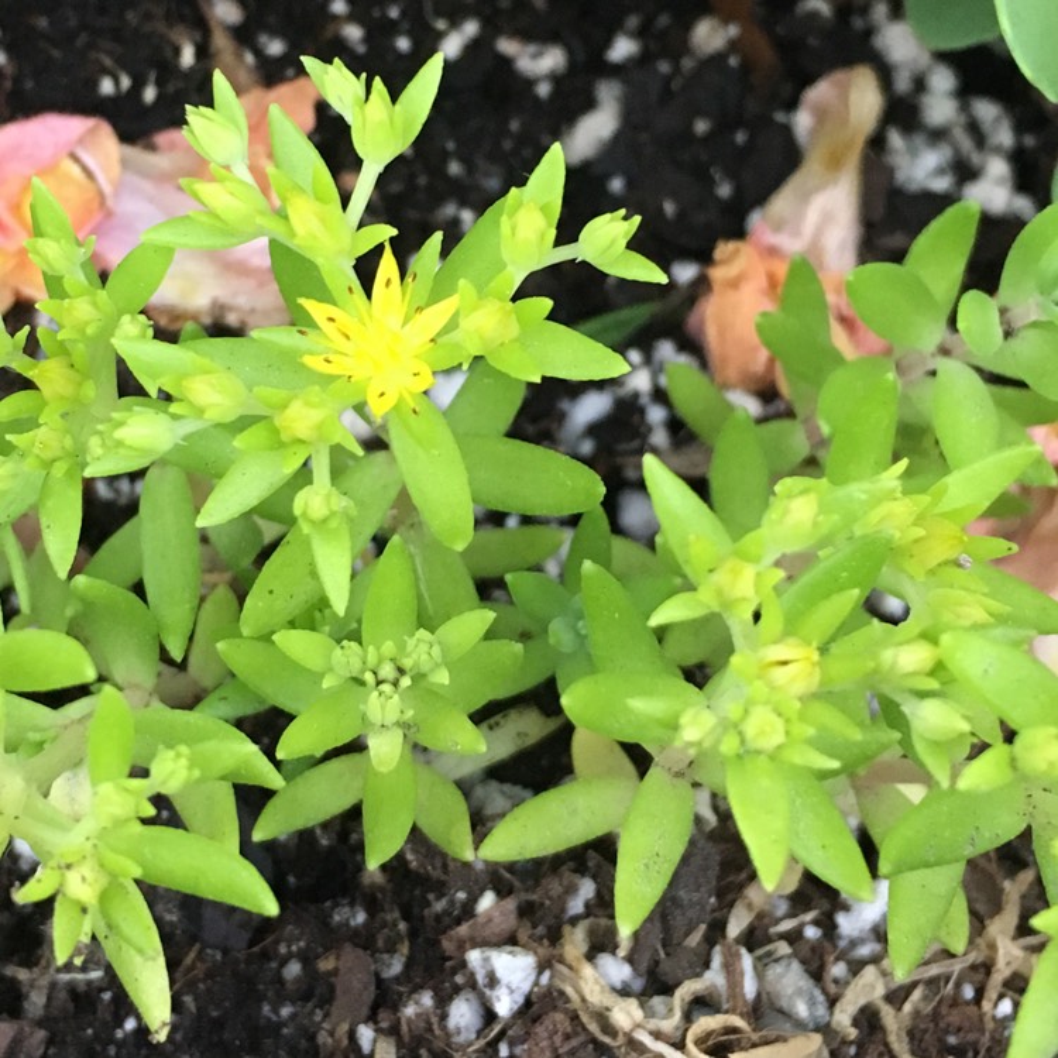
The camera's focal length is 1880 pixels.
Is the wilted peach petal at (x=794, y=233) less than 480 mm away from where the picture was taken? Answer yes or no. yes
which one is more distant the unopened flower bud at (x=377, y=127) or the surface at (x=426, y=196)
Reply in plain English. The surface at (x=426, y=196) is the more distant one.
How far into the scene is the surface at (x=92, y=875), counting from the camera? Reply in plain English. Roughly 161 mm.
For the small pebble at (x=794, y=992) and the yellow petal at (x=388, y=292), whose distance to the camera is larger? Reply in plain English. It's the small pebble.
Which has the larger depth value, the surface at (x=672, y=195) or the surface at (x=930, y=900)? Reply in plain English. The farther one is the surface at (x=672, y=195).
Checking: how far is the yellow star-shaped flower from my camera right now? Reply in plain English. I'd say 166 mm.
